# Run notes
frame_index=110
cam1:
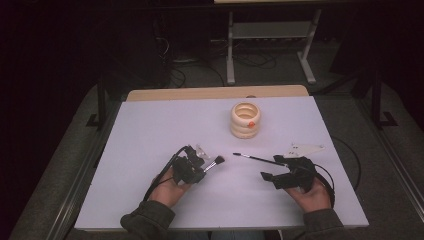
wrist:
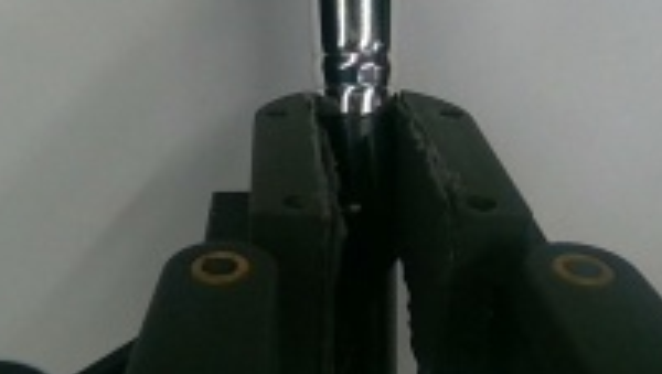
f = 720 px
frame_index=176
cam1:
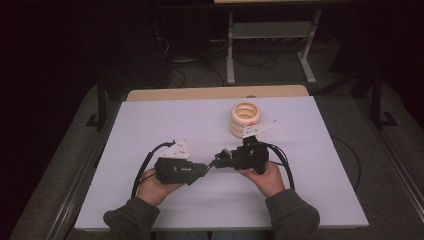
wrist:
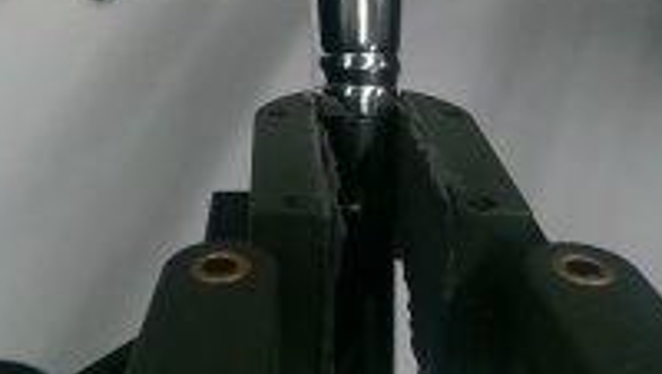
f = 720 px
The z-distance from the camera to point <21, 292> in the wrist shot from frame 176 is 19.7 cm.
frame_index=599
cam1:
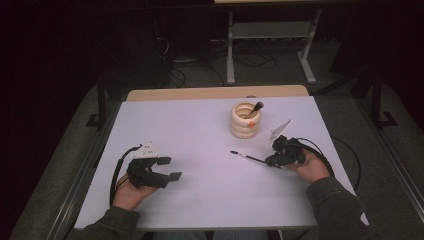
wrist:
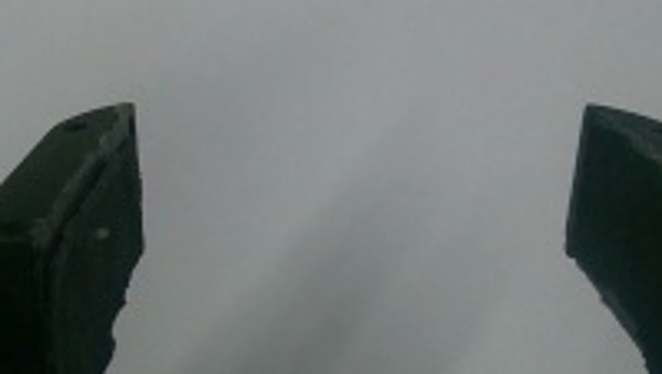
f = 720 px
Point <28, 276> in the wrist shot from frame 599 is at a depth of 6.8 cm.
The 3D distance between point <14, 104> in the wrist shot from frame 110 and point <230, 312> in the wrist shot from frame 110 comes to 8.9 cm.
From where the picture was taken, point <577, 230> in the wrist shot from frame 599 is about 10.4 cm away.
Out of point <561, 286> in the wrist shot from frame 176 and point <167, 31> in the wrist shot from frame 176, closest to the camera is point <561, 286> in the wrist shot from frame 176.
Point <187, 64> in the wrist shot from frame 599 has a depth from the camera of 19.9 cm.
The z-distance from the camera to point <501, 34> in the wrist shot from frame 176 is 25.8 cm.
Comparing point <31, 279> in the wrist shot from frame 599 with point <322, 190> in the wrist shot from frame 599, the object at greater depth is point <322, 190> in the wrist shot from frame 599.
